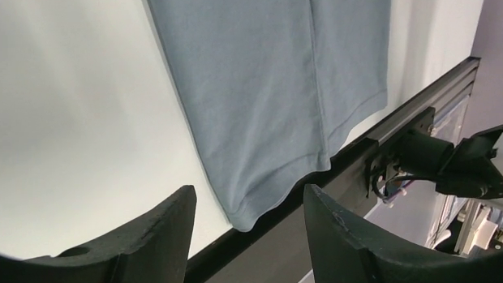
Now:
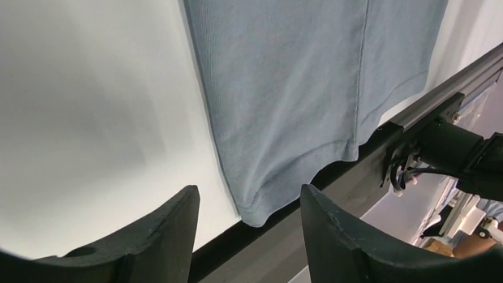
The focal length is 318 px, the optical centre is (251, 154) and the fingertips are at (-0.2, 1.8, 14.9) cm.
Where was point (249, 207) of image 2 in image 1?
[235, 213]
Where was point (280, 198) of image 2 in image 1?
[262, 205]
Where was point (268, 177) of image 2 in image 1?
[251, 187]
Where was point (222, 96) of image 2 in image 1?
[201, 119]
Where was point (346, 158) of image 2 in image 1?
[320, 168]
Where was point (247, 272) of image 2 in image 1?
[245, 278]
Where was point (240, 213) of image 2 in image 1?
[230, 220]
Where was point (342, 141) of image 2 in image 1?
[314, 154]
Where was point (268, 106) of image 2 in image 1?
[241, 127]
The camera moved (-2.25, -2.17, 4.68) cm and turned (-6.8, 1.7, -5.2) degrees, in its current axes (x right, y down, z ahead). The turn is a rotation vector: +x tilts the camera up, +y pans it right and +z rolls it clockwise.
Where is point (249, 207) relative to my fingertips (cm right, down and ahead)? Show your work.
Match in image 1: (235, 213)
Lens distortion: small
Without the rotation = (235, 213) rotated by (6.8, -1.7, 5.2) degrees = (222, 173)
Shift in y = 173 - 207 = -34 px
Pixels from centre = 173 - 154 = 19 px
Depth = (focal length × move down - pixels from centre × move ahead) / shift = (318 × (-2.17) - 19 × 4.68) / (-34) = (-690.06 - 88.92) / (-34) = -778.98 / (-34) = 22.9 cm
Right of the camera = (x - centre x) × depth / focal length = (249 - 251) × 22.9 / 318 = -0.1 cm
Down from the camera = (y - centre y) × depth / focal length = (207 - 154) × 22.9 / 318 = 3.8 cm
Offset = (right, down, depth) - fingertips = (-0.1, 3.8, 22.9) - (-0.2, 1.8, 14.9) = (0.1, 2.0, 8.0) cm
Between the fingers? no
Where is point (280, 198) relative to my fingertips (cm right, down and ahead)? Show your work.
Match in image 1: (262, 205)
Lens distortion: small
Without the rotation = (262, 205) rotated by (6.8, -1.7, 5.2) degrees = (250, 167)
Shift in y = 167 - 198 = -31 px
Pixels from centre = 167 - 154 = 13 px
Depth = (focal length × move down - pixels from centre × move ahead) / shift = (318 × (-2.17) - 13 × 4.68) / (-31) = (-690.06 - 60.84) / (-31) = -750.9 / (-31) = 24.2 cm
Right of the camera = (x - centre x) × depth / focal length = (280 - 251) × 24.2 / 318 = 2.2 cm
Down from the camera = (y - centre y) × depth / focal length = (198 - 154) × 24.2 / 318 = 3.3 cm
Offset = (right, down, depth) - fingertips = (2.2, 3.3, 24.2) - (-0.2, 1.8, 14.9) = (2.4, 1.5, 9.3) cm
Between the fingers? no
